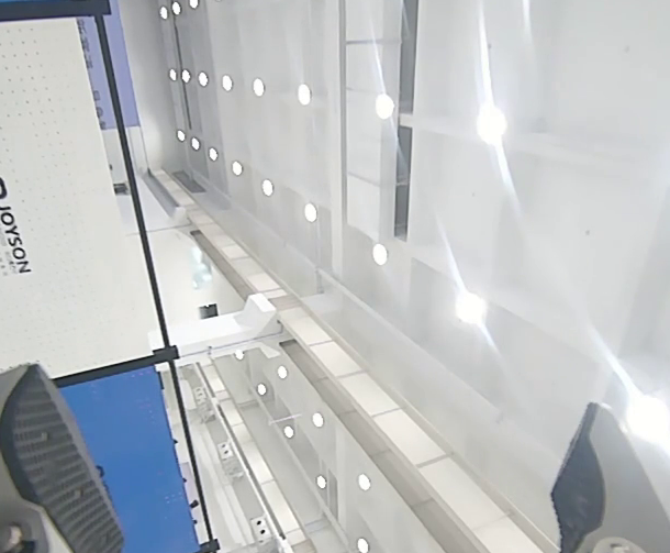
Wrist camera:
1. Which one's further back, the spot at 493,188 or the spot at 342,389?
the spot at 342,389
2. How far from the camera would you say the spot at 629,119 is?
3.93 m
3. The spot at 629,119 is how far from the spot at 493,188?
1.32 m
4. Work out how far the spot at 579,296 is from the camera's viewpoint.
4.51 m
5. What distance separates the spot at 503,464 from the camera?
5.18 m
